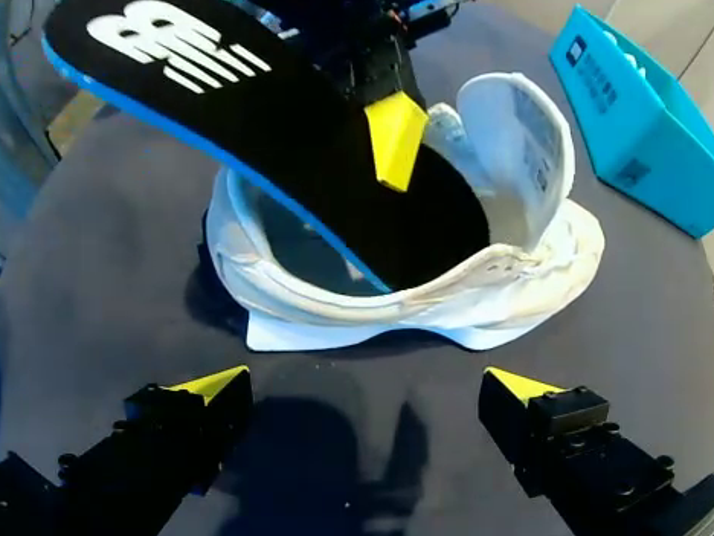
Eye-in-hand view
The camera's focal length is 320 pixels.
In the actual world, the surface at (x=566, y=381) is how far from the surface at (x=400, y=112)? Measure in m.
Approximately 0.238 meters.
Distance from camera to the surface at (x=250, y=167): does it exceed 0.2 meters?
No.
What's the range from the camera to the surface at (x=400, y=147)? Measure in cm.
The surface at (x=400, y=147) sits about 12.5 centimeters away.
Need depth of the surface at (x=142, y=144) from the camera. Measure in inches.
I'd estimate 10.1 inches.
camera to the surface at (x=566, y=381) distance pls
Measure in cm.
Its depth is about 21.1 centimeters.
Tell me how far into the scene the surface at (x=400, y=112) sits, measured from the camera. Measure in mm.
Around 122 millimeters.
